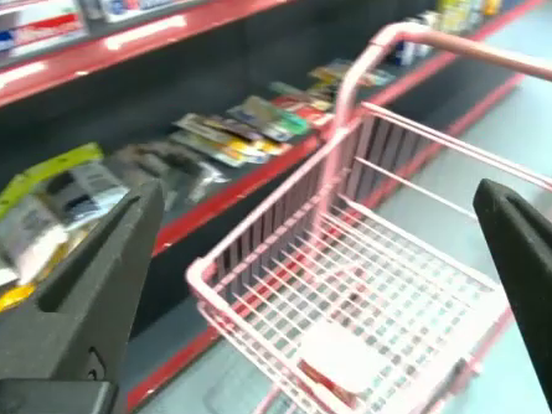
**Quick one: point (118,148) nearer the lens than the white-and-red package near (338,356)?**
no

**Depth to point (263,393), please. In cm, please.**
Somewhere near 113.1 cm.

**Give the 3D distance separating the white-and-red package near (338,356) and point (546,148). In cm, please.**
Around 181.5 cm.

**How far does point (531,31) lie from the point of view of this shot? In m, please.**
It's roughly 2.561 m from the lens.

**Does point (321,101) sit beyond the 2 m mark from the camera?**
no

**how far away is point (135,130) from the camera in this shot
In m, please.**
Point (135,130) sits about 1.079 m away.

